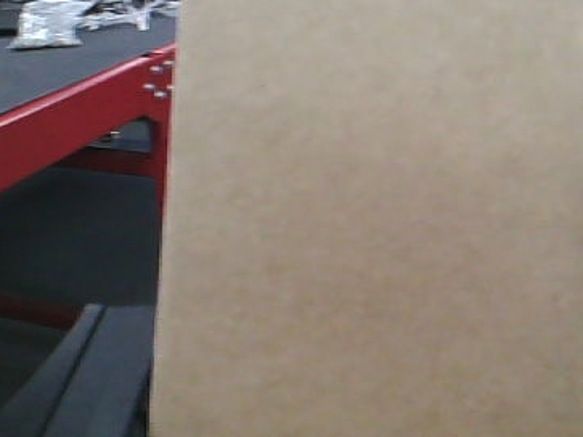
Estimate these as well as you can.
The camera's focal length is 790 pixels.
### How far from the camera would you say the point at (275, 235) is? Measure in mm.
88 mm

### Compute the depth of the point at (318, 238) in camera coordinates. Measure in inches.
3.4 in

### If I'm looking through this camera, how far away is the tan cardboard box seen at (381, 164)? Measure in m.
0.086 m

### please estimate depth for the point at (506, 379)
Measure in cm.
8.6 cm

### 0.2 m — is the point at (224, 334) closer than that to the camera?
Yep

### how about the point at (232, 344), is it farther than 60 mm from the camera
Yep

